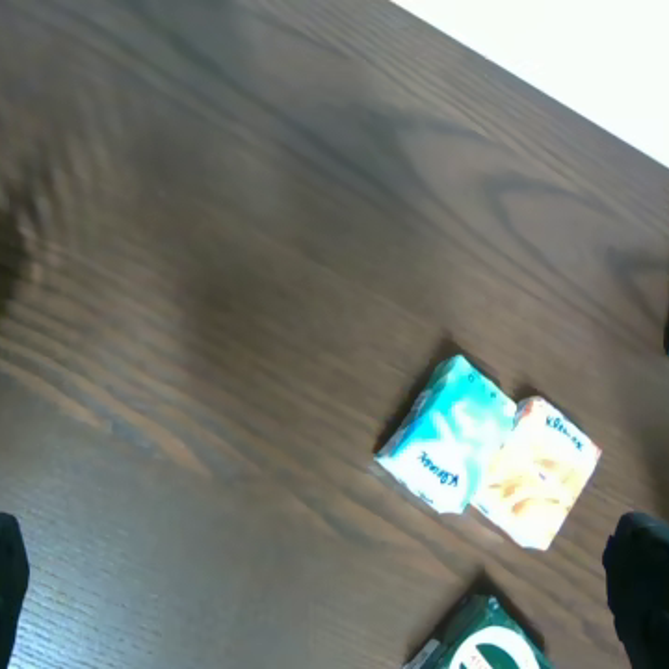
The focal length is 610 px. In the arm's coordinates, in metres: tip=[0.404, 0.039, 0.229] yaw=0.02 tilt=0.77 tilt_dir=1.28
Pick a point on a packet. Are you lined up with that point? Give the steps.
Packet: at (452, 430)
Spot straight below the gripper: (177, 514)
Offset right in the picture: about 0.142 m
Offset up in the picture: about 0.046 m
Picture right, in the arm's axes = (cos(yaw), sin(yaw)) = (cos(0.02), sin(0.02)) = (1.000, 0.020)
Picture up, in the arm's axes = (-sin(yaw), cos(yaw)) = (-0.020, 1.000)
Move = offset right * picture right + offset up * picture up = 0.142 * (1.000, 0.020) + 0.046 * (-0.020, 1.000) = (0.141, 0.049) m
New position = tip + move = (0.404, 0.039) + (0.141, 0.049) = (0.545, 0.088) m
Distance to move = sqrt(0.141^2 + 0.049^2) = 0.149 m
Lined up (within 0.02 m)? 0.149 >= 0.02, so no
